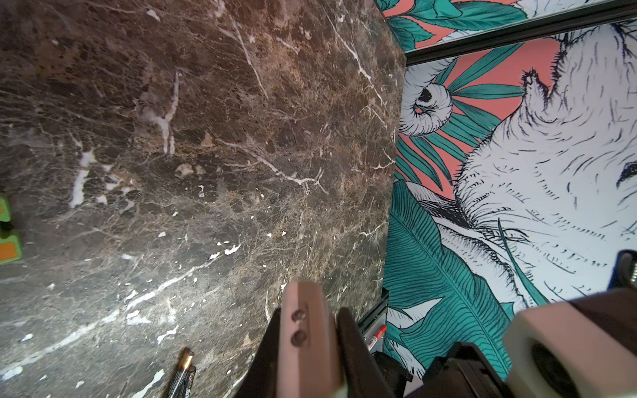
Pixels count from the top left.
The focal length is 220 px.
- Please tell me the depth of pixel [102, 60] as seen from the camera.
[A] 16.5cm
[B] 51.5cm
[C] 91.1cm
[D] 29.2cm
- [A]
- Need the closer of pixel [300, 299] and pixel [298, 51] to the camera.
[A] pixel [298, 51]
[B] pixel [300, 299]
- [B]
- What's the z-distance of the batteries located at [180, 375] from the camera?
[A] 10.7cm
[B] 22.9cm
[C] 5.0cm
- [B]
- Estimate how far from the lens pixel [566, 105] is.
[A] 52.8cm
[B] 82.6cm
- [A]
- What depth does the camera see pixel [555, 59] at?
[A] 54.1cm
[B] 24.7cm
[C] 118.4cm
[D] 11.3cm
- [A]
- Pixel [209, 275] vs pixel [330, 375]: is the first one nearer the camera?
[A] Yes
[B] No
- [B]
